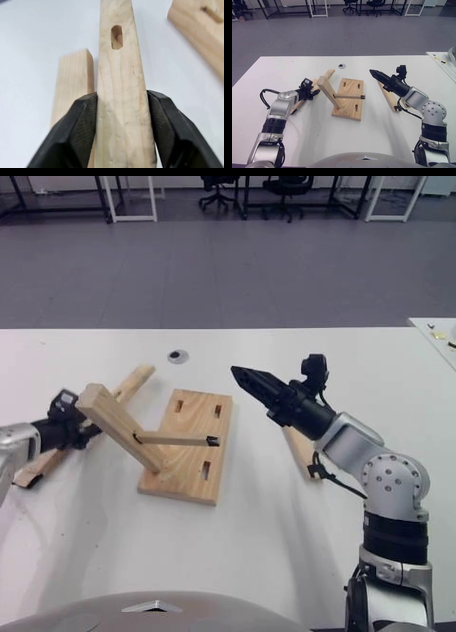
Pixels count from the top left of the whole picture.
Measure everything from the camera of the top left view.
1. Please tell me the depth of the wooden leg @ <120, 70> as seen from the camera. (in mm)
approx. 93 millimeters
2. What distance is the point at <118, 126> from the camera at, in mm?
approx. 76 millimeters
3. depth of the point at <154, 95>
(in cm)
approx. 8 centimeters
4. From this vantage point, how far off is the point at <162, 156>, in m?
approx. 0.06 meters
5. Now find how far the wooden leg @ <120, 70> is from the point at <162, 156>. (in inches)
approx. 3 inches
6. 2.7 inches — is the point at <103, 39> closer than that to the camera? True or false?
false
